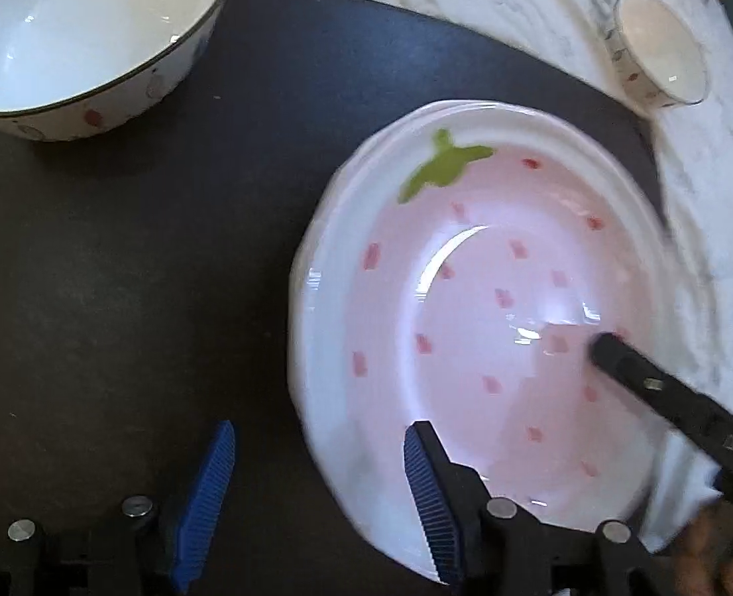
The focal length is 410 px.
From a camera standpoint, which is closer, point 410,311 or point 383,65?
point 410,311

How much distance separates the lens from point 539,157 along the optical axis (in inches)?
6.42

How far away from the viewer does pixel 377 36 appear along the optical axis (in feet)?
0.59

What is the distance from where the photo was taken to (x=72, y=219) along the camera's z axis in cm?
12.8

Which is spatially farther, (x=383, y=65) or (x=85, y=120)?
(x=383, y=65)

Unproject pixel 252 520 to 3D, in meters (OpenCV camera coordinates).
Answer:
(-0.047, 0.096, 0.153)

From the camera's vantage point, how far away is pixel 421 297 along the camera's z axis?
0.16 meters

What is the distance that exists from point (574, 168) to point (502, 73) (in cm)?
8.9

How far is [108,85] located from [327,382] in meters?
0.11

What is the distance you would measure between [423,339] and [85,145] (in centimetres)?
16.0

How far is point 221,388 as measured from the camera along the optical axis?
0.15 m

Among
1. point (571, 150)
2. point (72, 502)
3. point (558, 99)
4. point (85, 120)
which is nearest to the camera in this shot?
point (85, 120)

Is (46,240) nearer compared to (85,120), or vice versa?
(85,120)

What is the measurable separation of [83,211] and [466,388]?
17.3 cm

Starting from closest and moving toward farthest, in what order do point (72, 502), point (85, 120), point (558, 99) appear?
point (85, 120)
point (72, 502)
point (558, 99)

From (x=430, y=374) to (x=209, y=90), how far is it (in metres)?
0.15

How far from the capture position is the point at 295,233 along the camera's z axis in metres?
0.16

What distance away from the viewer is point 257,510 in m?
0.15

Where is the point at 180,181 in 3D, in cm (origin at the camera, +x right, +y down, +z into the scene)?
(-7.2, -4.8, 14.6)

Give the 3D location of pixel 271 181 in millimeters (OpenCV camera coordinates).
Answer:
(-38, -48, 160)

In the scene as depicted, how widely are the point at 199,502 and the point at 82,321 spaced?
0.10 meters

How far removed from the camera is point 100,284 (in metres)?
0.13

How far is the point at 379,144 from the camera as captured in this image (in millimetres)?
128
